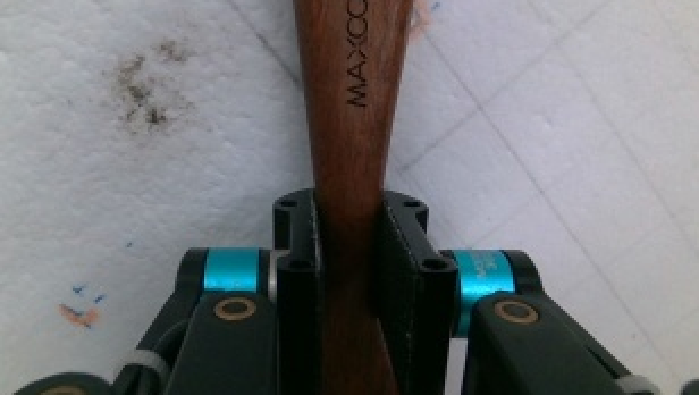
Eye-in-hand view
| depth of the spot at x=287, y=228 (centimeters) | 8.3 |
| further back: the spot at x=427, y=309 or the spot at x=155, y=307 | spot at x=155, y=307 |
| distance camera to the spot at x=457, y=214 (centimeters) | 10.9 |
| estimated depth of the spot at x=486, y=3 (centimeters) | 10.0 |
| 3D dist the spot at x=457, y=214 to the spot at x=427, y=309 (centimeters) | 4.1 |
| the spot at x=216, y=343 depth value (centimeters) | 6.0 |
| distance camera to the spot at x=132, y=53 (centimeters) | 9.3 |
